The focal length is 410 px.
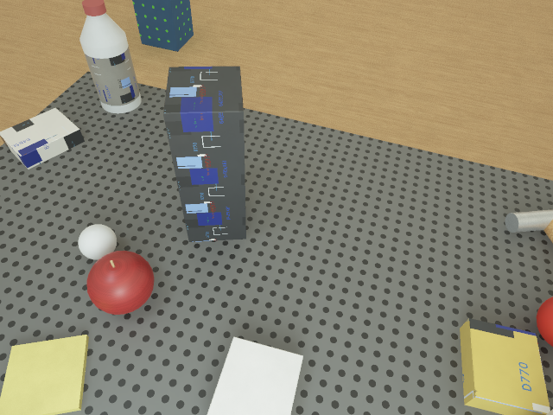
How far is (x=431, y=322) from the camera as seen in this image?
469 mm

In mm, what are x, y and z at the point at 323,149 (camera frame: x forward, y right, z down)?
(654, 75, -93)

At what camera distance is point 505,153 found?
1.619m

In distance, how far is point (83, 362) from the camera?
0.416m

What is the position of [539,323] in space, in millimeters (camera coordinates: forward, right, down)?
(449, 288, 127)

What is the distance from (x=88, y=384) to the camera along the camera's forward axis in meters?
0.410

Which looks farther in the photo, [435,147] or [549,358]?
[435,147]

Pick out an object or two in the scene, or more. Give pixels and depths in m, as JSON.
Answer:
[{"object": "tile", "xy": [45, 377], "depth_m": 0.405}, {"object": "box", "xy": [41, 137], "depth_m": 0.603}, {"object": "bottle", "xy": [109, 60], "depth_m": 0.617}]

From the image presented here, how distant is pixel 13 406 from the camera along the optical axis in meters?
0.387

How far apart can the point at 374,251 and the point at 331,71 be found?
159.0 cm

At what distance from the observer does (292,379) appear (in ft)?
1.300

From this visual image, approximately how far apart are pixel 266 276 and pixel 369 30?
208.8 cm

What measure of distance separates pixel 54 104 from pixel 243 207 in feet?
1.434

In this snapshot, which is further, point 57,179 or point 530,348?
point 57,179

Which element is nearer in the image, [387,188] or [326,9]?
[387,188]

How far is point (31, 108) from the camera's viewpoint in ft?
5.471

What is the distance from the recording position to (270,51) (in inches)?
80.42

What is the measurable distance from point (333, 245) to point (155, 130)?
13.69 inches
